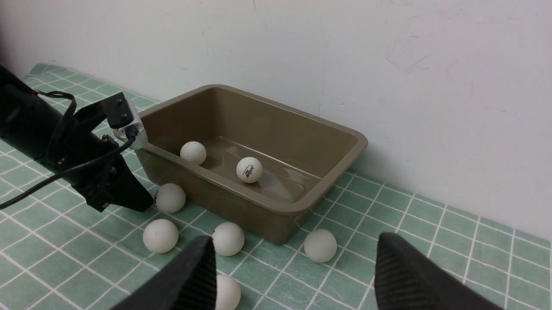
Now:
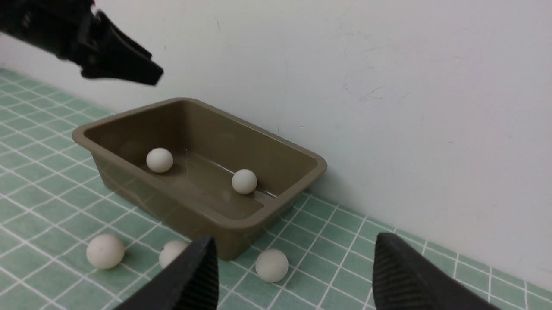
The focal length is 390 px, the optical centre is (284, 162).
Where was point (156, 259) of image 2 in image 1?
hidden
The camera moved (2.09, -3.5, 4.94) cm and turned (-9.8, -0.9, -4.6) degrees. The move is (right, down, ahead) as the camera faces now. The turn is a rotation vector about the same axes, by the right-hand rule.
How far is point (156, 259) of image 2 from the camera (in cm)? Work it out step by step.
Same point in image 1: hidden, so can't triangulate
Depth by eye ≈ 41.0 cm
